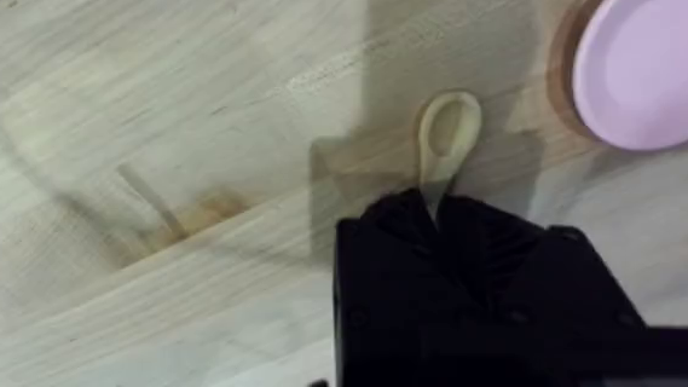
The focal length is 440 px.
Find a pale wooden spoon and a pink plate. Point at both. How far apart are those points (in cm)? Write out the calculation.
Pale wooden spoon: pixel (445, 134), depth ≈ 19.7 cm
Pink plate: pixel (658, 67), depth ≈ 18.2 cm
Difference across the image ≈ 8.8 cm
Depth difference = 19.7 - 18.2 = 1.5 cm
Total distance = √(difference across the image² + depth difference²) = √(8.8² + 1.5²) = 8.9 cm
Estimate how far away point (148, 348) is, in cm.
24.1
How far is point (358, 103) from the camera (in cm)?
18.7
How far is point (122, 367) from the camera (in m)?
0.246
